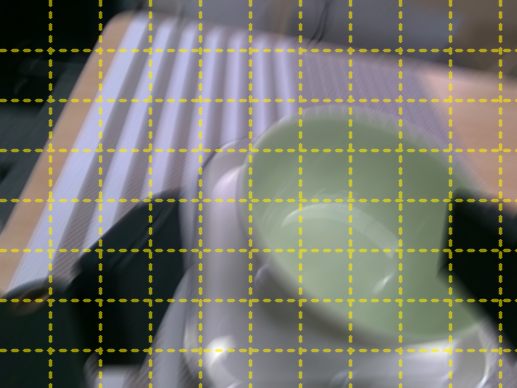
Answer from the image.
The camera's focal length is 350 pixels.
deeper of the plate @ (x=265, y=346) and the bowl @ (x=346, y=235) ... the bowl
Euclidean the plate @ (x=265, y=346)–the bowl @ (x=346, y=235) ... 3.2 inches
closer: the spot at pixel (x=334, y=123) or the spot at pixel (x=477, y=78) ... the spot at pixel (x=334, y=123)
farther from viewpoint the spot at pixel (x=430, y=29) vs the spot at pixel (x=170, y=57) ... the spot at pixel (x=430, y=29)
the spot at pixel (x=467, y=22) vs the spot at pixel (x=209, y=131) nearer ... the spot at pixel (x=209, y=131)
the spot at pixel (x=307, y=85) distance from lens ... 12.5 inches
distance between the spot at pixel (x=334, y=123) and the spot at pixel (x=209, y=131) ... 4.1 inches
